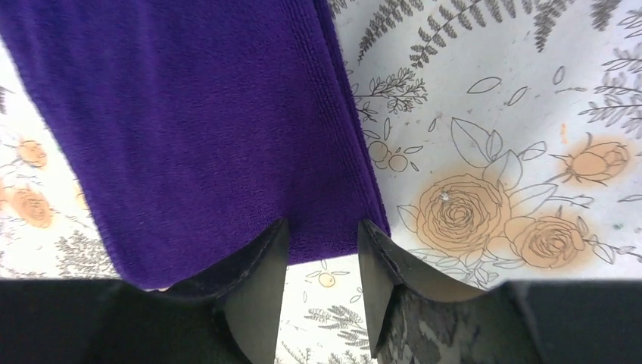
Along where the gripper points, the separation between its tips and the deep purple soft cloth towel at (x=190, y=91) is 4.6 centimeters.
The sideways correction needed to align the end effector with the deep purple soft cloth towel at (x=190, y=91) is 6.0 centimeters left.
